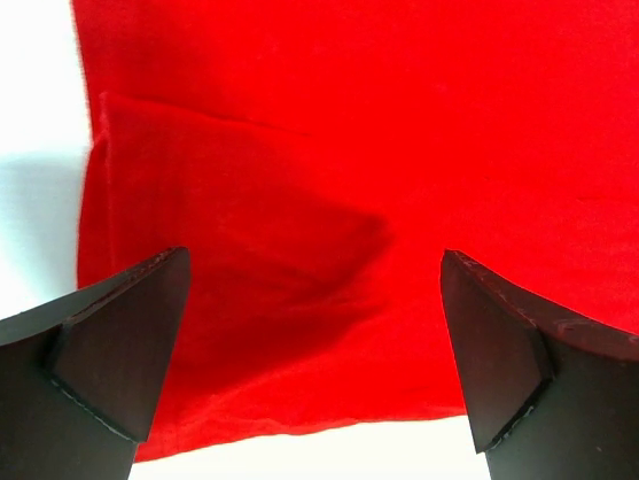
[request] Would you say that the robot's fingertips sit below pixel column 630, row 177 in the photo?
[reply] Yes.
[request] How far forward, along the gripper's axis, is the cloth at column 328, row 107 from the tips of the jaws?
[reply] About 4.2 cm.
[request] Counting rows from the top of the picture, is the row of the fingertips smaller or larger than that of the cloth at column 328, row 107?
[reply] Larger.
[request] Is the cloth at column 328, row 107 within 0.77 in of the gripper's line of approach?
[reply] No.
